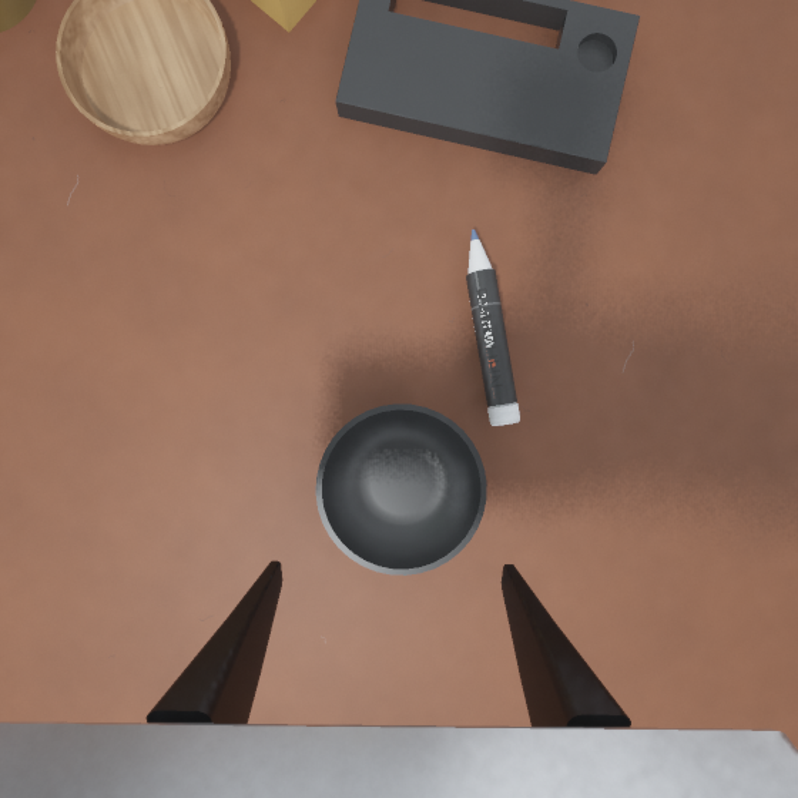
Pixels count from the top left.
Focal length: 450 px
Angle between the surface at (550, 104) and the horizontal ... 0°
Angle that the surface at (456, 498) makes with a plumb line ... 49°
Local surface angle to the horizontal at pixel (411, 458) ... 0°
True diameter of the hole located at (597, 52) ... 21mm
